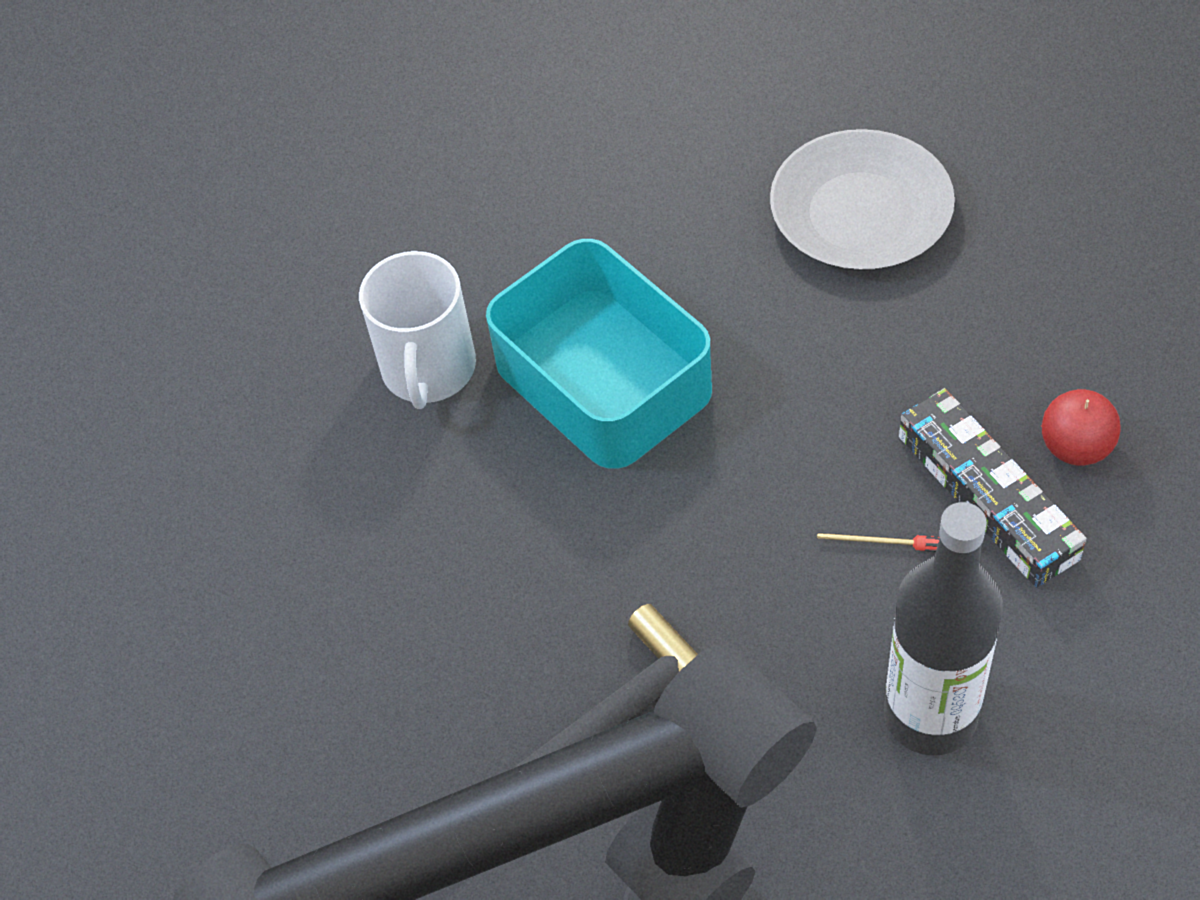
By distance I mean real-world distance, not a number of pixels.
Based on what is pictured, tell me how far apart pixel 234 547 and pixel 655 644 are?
392 millimetres

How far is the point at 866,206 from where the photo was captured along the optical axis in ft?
5.900

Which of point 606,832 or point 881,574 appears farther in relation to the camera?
point 881,574

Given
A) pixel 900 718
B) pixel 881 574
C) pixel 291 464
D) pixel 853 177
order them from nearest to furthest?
pixel 900 718, pixel 881 574, pixel 291 464, pixel 853 177

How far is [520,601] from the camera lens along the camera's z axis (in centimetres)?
159.2

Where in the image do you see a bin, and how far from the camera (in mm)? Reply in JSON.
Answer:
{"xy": [601, 352], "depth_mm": 1727}

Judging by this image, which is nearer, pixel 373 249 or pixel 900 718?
pixel 900 718

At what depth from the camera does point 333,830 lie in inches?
58.68

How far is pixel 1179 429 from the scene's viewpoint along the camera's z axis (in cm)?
163.8

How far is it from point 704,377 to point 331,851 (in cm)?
59.0

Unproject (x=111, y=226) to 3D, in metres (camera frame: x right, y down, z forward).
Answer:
(-0.490, -0.224, 1.863)

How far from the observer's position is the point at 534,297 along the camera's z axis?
5.640ft

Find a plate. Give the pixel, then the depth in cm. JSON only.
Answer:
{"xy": [862, 199], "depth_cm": 180.3}

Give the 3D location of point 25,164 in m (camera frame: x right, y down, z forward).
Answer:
(-0.594, -0.295, 1.918)

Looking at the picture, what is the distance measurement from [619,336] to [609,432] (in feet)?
0.508

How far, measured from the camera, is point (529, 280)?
5.563ft

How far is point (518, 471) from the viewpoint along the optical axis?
5.464 feet

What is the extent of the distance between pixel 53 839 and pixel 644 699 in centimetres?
49.2

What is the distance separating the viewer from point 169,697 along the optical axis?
5.142 feet
